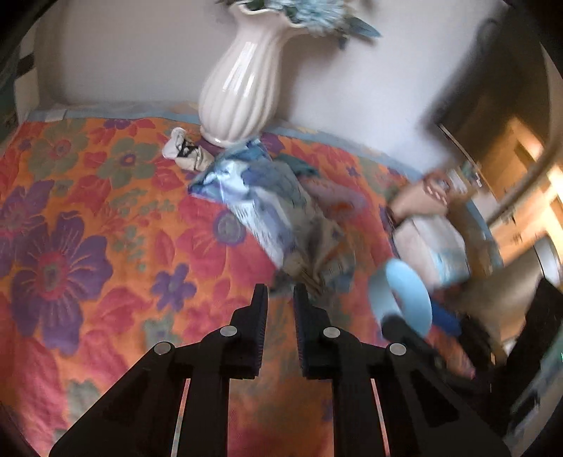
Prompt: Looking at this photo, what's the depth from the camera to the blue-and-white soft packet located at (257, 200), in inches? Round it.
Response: 6

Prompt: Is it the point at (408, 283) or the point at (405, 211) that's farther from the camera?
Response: point at (405, 211)

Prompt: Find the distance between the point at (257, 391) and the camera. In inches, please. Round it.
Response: 5

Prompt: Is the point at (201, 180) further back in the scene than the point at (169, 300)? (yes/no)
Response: yes

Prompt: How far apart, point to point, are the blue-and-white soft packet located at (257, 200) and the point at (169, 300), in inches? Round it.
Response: 4

